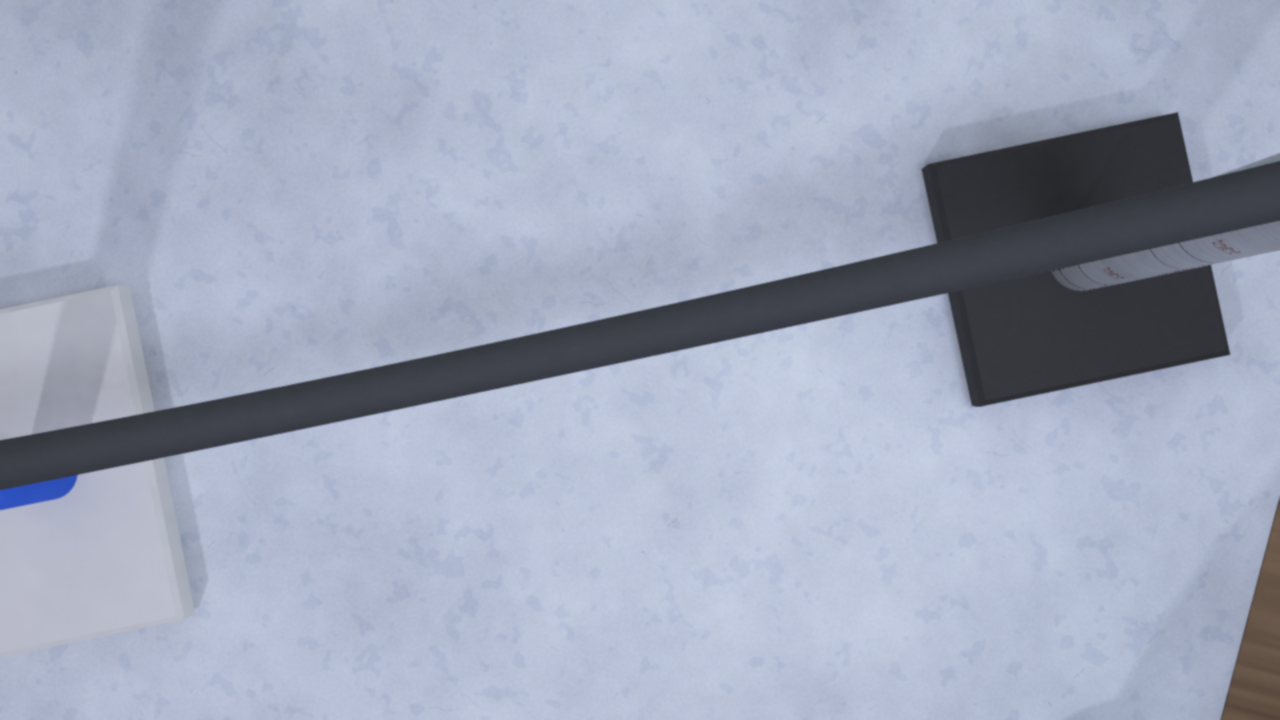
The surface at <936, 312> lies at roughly 46 cm from the camera.
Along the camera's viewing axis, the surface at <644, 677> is 46 cm out.
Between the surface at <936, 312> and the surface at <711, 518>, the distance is 11 cm.
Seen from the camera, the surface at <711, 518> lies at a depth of 46 cm.
